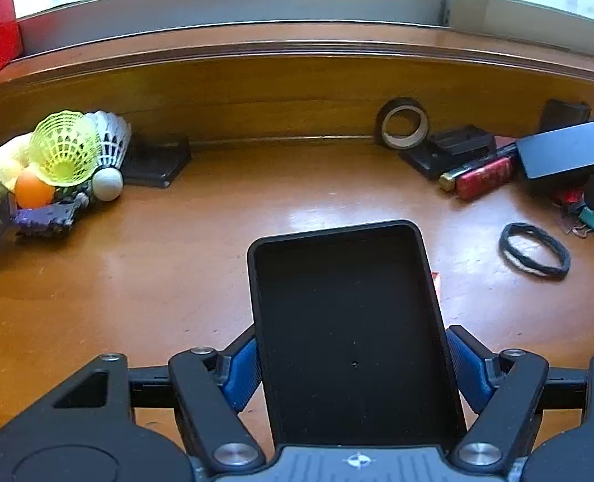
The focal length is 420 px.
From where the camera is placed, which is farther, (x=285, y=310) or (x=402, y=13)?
(x=402, y=13)

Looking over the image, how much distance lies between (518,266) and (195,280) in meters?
0.220

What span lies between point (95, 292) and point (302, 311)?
0.188 meters

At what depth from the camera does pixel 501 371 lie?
0.309ft

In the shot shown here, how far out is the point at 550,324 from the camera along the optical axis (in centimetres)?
22.4

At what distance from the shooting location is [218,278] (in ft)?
0.869

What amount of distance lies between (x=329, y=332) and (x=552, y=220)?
27.0 centimetres

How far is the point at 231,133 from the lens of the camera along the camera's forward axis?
38.9 centimetres

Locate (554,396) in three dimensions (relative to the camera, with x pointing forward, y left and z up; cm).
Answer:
(8.2, -6.1, -3.9)

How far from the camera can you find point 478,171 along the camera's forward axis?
324 mm

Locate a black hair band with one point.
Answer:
(534, 251)

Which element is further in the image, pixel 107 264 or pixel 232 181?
pixel 232 181

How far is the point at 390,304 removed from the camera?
0.423 feet

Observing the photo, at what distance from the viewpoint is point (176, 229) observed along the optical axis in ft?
0.998

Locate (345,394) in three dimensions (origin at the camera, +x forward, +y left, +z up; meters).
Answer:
(0.118, -0.013, -0.046)

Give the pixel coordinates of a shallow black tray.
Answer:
(350, 323)

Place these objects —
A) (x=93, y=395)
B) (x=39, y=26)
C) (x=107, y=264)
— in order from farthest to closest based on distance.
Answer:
(x=39, y=26) > (x=107, y=264) > (x=93, y=395)

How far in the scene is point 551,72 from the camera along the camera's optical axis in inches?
13.55

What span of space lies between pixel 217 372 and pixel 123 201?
0.269 meters
